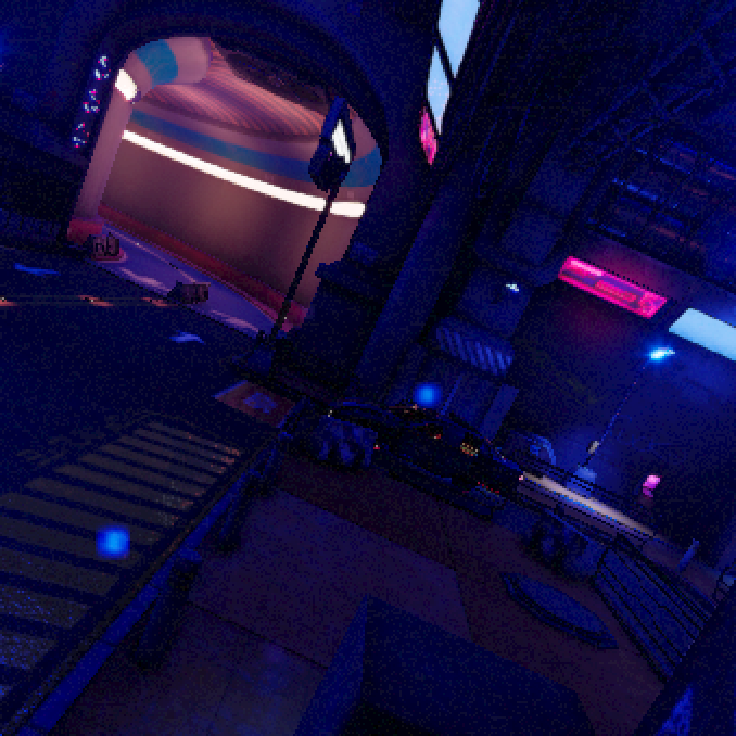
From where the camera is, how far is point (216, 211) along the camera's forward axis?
62.1 meters

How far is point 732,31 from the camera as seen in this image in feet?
42.2

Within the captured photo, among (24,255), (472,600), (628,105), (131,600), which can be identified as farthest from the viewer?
(24,255)

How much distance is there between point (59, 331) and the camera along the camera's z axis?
1640 centimetres

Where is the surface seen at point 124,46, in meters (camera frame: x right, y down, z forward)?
(-10.76, -13.77, 31.33)

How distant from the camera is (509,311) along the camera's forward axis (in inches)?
995

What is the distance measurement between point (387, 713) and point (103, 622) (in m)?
5.46

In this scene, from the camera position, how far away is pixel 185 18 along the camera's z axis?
3049 cm

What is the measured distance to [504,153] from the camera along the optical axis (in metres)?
26.8

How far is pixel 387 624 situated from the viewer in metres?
2.02

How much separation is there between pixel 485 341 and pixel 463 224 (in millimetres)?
4163

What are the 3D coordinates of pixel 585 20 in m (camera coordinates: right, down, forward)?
(5.18, -8.36, 19.12)

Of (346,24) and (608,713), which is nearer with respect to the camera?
(608,713)

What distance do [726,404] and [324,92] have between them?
2120cm

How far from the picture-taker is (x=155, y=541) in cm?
816

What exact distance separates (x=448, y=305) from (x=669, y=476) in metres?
11.2

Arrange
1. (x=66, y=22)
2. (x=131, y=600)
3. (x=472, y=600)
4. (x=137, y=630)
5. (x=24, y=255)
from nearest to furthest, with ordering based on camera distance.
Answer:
(x=137, y=630) < (x=131, y=600) < (x=472, y=600) < (x=24, y=255) < (x=66, y=22)

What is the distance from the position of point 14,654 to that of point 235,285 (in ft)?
175

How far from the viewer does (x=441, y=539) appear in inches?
521

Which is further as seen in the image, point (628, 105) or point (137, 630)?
point (628, 105)

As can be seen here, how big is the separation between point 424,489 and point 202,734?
11617 mm

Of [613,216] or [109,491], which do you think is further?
[613,216]

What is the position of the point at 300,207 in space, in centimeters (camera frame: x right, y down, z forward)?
(-532, -1163, 5355)
